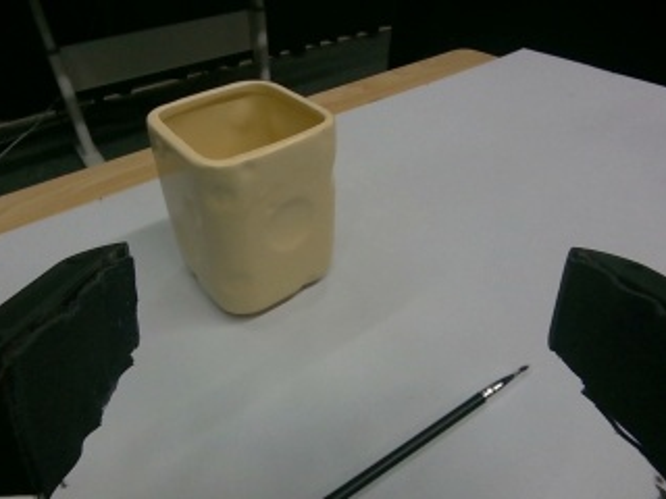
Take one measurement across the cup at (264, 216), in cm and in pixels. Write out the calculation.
Physical size ≈ 13.1 cm
Endpoints: (229, 86), (286, 297)
Size in pixels = √((286 − 229)² + (297 − 86)²) = 219 px
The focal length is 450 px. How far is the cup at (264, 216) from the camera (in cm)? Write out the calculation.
Depth = focal length × physical size / size in pixels = 450 × 13.1 / 219 = 26.9 cm
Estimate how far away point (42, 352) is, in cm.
6.4
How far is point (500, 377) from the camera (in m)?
0.245
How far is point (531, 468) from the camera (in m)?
0.208
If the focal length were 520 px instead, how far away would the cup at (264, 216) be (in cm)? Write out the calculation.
Depth = focal length × physical size / size in pixels = 520 × 13.1 / 219 = 31.1 cm
